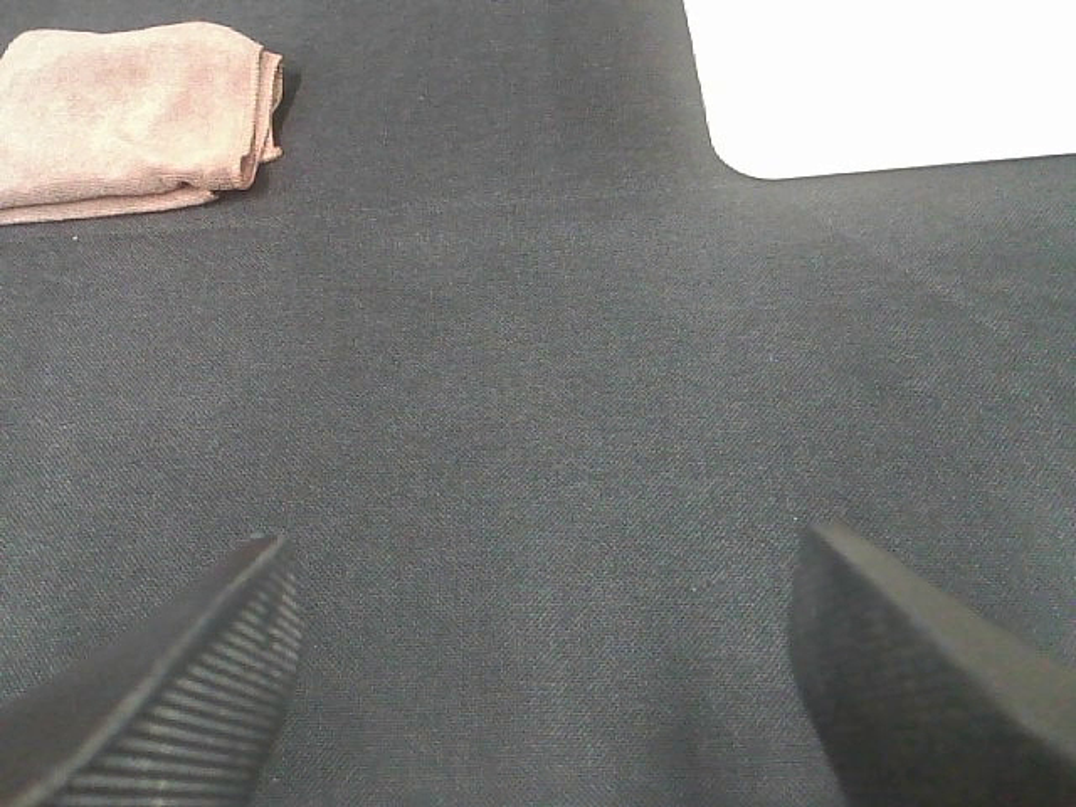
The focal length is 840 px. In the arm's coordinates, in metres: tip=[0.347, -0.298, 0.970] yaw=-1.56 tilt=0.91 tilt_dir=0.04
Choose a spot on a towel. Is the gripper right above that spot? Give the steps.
Towel: at (131, 121)
Where the gripper would land: (552, 777)
Offset right in the image ~ -0.223 m
Offset up in the image ~ 0.328 m
Image right, in the arm's axes = (cos(yaw), sin(yaw)) = (cos(-1.56), sin(-1.56)) = (0.011, -1.000)
Image up, in the arm's axes = (-sin(yaw), cos(yaw)) = (1.000, 0.011)
Move = offset right * image right + offset up * image up = -0.223 * (0.011, -1.000) + 0.328 * (1.000, 0.011) = (0.326, 0.227) m
Target = tip + move = (0.347, -0.298) + (0.326, 0.227) = (0.673, -0.071) m
Length of the move = sqrt(0.326**2 + 0.227**2) = 0.397 m
Lined up (within 0.02 m)? 0.397 >= 0.02, so no
